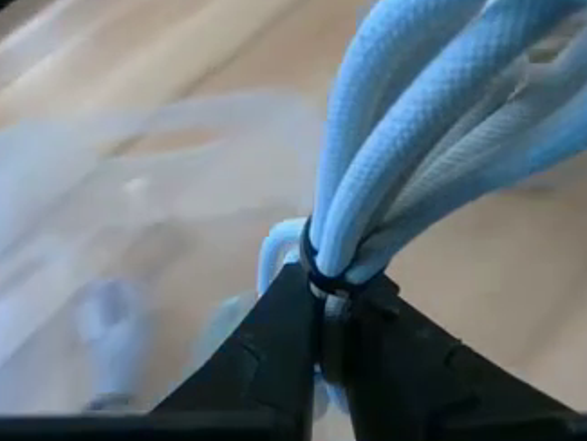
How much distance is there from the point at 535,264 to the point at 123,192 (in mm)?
219

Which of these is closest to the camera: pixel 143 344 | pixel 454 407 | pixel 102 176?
pixel 454 407

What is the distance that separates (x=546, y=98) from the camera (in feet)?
0.261

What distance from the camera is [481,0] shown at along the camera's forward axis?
0.225ft

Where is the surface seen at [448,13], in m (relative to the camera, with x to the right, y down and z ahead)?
(0.019, -0.025, 0.070)

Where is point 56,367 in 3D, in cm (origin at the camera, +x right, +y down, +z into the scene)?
(-11.1, 6.9, 27.3)

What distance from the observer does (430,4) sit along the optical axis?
70 mm

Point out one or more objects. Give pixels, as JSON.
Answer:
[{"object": "coiled white USB cable", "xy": [506, 60]}]

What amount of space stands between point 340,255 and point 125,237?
0.757 feet

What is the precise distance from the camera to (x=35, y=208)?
1.002ft

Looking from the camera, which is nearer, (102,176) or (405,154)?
(405,154)

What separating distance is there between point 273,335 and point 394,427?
0.062 feet

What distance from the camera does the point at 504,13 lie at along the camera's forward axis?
0.225 ft

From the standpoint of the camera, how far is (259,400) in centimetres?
6.2

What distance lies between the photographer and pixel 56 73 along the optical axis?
0.340 meters

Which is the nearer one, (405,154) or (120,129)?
(405,154)

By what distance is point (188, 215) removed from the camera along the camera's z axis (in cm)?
30.8

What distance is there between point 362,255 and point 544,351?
0.234 metres
